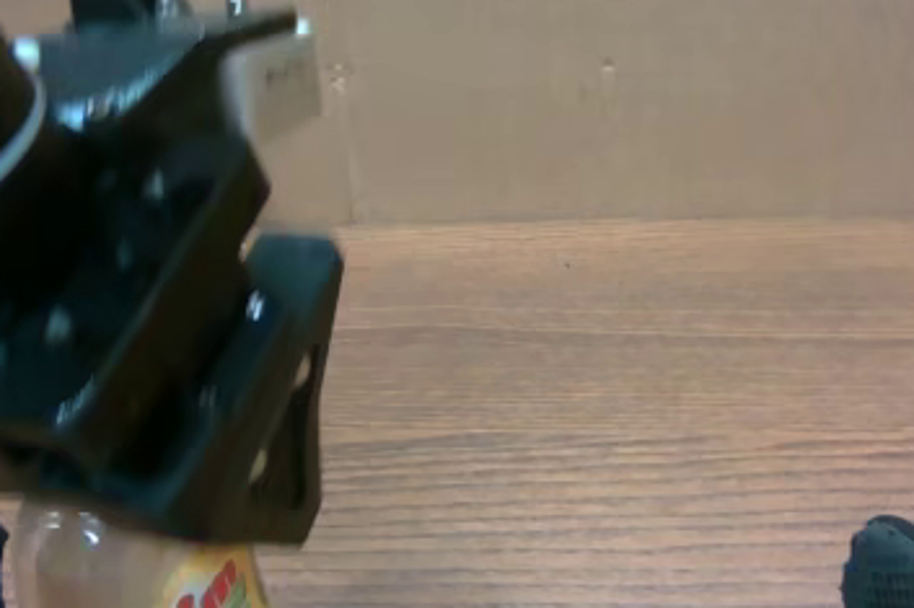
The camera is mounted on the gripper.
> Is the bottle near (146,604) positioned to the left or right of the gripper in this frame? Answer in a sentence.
Compared with the jaws, the bottle near (146,604) is off to the left.
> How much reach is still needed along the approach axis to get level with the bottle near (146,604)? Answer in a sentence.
For the fingertips to be even with the bottle near (146,604), the arm must advance 6.8 cm.
